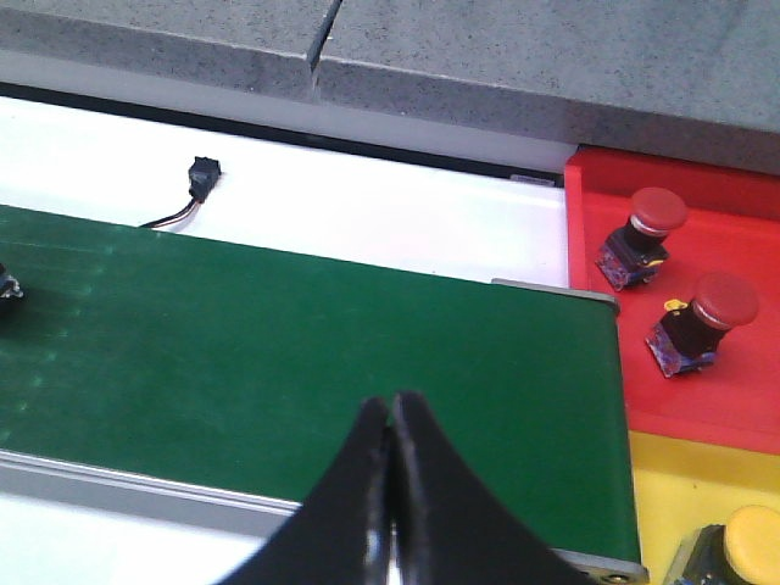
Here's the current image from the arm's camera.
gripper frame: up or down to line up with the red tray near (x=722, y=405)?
To aim directly at the red tray near (x=722, y=405), the end effector must shift, in its own frame, down.

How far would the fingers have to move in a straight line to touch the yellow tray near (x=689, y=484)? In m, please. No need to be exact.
Close to 0.32 m.

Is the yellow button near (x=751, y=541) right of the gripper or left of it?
Right, as far as I can tell.

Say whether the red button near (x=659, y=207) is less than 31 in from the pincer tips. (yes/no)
Yes

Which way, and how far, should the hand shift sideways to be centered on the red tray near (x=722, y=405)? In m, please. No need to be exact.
Should be 0.22 m to the right.

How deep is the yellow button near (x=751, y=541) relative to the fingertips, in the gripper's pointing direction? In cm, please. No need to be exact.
About 12 cm along the axis.

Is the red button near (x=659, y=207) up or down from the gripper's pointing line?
To aim directly at the red button near (x=659, y=207), the end effector must shift, in its own frame, down.

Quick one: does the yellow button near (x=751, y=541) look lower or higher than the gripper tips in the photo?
The yellow button near (x=751, y=541) is lower in the photo.

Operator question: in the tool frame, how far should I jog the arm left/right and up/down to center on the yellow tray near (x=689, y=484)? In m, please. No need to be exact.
You'd move 0.18 m to the right and 0.18 m down.

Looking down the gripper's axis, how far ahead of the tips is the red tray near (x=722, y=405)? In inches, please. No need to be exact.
That'd be 10 in.

